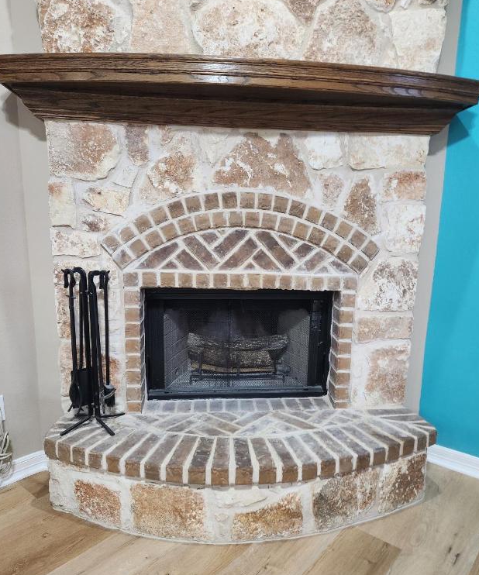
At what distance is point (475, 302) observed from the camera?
1.80 meters

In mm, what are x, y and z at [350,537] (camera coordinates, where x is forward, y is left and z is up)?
(1515, -416, -936)

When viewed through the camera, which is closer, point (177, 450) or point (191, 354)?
point (177, 450)

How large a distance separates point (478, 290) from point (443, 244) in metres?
0.25

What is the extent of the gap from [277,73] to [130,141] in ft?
2.01

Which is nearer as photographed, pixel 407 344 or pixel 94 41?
pixel 94 41

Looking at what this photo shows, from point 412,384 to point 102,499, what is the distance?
1472mm

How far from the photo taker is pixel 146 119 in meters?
1.54

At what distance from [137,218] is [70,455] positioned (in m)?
0.93

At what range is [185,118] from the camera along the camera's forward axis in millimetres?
1534

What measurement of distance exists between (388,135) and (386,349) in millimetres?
909

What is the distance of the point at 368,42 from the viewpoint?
154cm

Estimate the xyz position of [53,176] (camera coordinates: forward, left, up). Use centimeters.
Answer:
(157, 73, 43)

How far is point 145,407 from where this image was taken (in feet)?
5.91

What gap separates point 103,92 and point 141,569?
1.65m

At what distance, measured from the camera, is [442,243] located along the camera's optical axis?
185 centimetres

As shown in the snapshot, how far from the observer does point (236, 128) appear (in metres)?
1.58

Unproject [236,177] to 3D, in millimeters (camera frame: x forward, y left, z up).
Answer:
(1610, 11, 438)

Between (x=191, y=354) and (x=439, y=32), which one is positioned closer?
(x=439, y=32)

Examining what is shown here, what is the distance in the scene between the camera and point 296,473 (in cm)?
144

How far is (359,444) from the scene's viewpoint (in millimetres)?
1568
